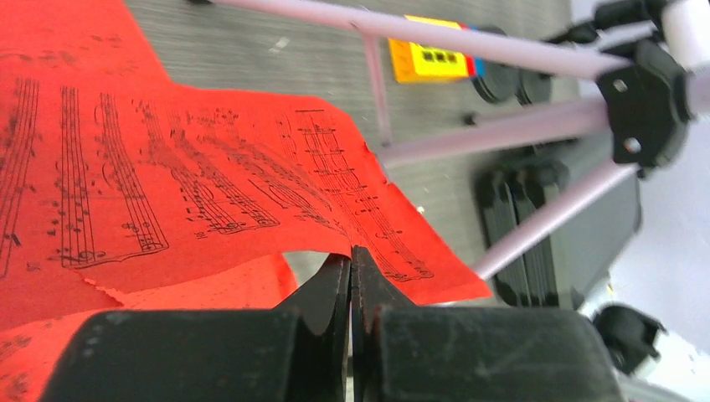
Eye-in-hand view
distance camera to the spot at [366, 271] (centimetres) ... 10.4
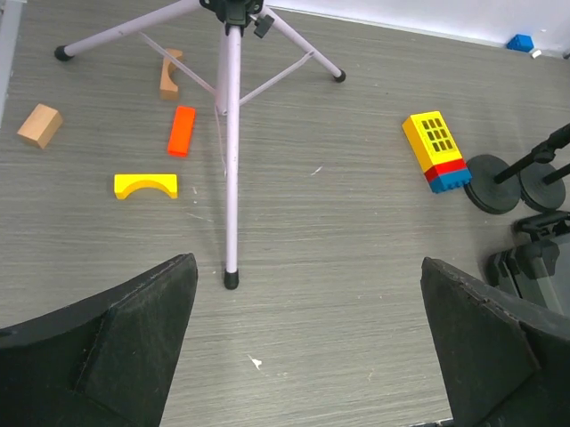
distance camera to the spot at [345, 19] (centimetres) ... 73.5
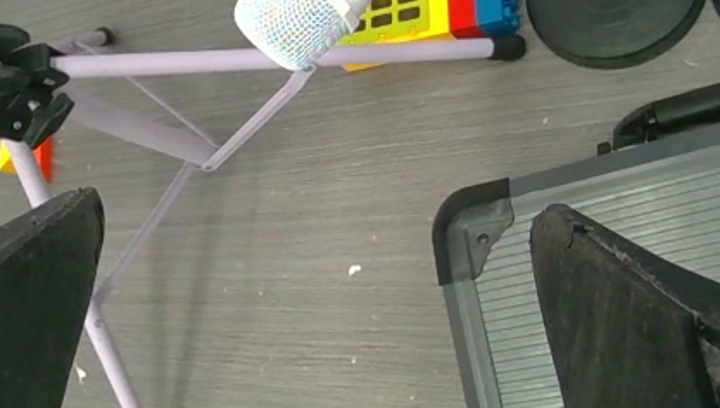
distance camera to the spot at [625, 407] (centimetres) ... 10.7
